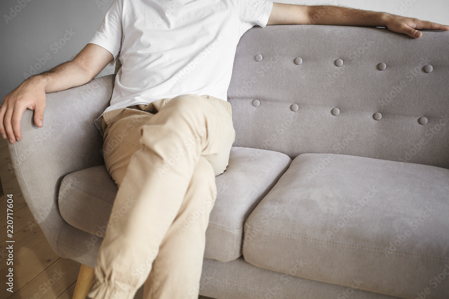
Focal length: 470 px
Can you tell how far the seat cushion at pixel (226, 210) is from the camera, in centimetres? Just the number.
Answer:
123.5
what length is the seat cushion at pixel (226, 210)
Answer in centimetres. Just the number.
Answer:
59.2
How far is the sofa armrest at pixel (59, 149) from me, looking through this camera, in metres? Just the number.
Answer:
1.379
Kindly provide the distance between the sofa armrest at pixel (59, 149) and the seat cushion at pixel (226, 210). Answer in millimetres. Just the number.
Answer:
531
